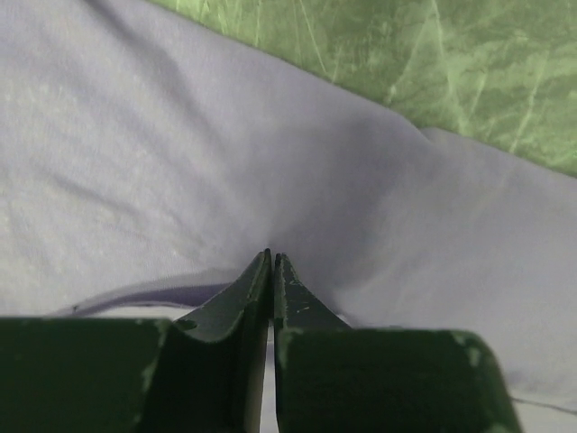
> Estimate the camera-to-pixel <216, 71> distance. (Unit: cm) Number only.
13.1
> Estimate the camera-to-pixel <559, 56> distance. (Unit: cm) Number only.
13.8
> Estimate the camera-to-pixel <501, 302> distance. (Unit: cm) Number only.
18.4
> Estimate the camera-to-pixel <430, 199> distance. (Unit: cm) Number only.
15.8
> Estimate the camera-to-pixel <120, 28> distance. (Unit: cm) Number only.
12.3
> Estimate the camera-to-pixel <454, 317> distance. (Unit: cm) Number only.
18.5
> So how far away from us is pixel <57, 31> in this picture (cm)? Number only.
12.2
